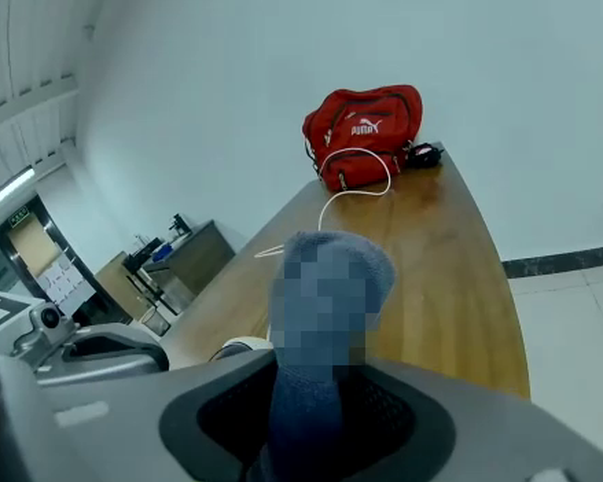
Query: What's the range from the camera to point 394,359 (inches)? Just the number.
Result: 6.5
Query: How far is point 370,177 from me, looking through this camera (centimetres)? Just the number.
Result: 55.4
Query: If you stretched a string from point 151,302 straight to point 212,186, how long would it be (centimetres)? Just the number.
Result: 250.5
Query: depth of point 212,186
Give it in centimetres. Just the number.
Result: 131.6
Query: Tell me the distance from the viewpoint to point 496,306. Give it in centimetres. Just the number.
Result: 14.6
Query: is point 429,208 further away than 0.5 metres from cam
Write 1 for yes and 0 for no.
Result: 0
